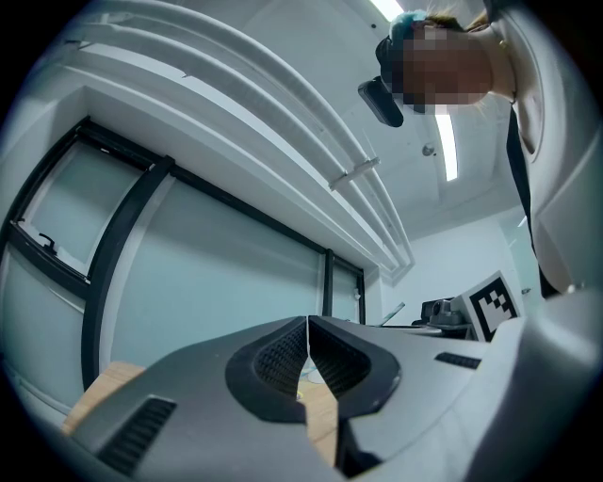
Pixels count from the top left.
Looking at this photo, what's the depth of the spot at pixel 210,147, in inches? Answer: 23.7in
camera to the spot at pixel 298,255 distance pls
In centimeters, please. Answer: 131.9cm
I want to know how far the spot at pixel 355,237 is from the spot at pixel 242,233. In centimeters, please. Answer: 123.1cm
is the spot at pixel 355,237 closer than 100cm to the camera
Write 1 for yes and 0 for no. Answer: 0
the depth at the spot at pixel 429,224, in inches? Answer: 90.1in
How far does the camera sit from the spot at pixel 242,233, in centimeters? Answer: 98.6cm
